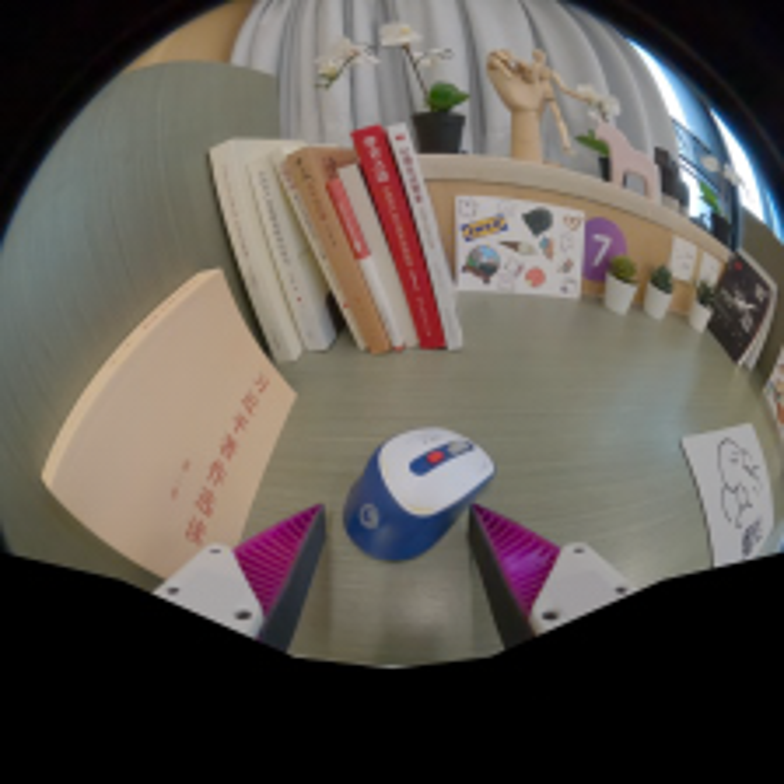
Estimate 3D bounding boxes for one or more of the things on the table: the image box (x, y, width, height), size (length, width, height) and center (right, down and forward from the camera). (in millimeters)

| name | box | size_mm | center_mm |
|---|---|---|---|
| blue and white mouse | [343, 427, 151, 133] | [100, 60, 42] | [17, 66, 191] |

